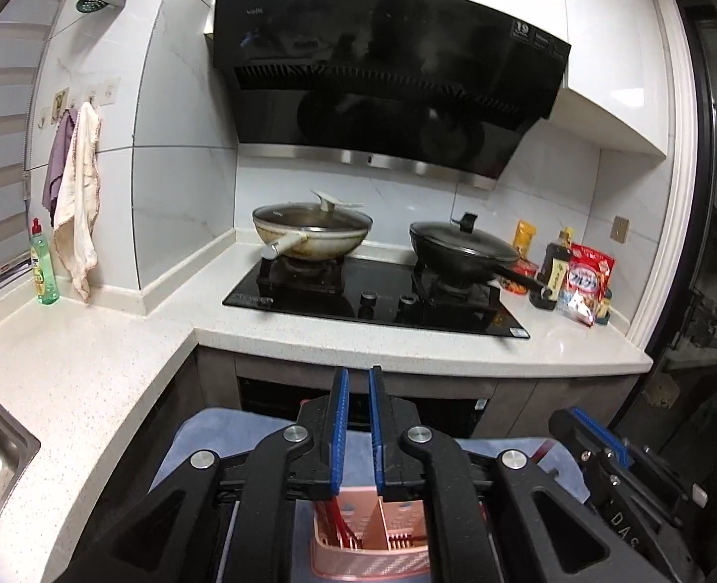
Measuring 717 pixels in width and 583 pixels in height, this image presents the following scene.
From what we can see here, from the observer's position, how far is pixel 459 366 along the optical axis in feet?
1.93

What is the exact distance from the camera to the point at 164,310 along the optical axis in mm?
581

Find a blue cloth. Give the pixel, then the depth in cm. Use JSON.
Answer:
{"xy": [199, 440], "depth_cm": 37.6}

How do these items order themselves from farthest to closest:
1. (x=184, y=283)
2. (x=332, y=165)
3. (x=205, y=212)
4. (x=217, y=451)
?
(x=332, y=165) → (x=205, y=212) → (x=184, y=283) → (x=217, y=451)

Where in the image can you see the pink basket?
[368,564]

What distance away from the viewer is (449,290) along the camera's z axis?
2.739 feet

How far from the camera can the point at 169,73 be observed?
431 mm

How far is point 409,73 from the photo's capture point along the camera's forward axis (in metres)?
0.59

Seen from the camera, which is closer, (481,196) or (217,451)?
(217,451)

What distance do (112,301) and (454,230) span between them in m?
0.87

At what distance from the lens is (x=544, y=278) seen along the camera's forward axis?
86.4cm

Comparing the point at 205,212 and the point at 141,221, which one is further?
the point at 205,212

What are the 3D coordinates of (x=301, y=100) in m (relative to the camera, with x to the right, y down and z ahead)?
(-0.163, -0.552, 0.748)

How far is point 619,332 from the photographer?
0.80 m

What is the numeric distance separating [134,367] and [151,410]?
8.1cm

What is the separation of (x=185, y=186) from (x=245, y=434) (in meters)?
0.61

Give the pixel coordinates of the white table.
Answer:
(75, 390)

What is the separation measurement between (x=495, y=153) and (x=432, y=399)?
760 millimetres

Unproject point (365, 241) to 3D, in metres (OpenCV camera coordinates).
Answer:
(0.025, -0.181, 1.086)

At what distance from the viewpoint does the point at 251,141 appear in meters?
0.87
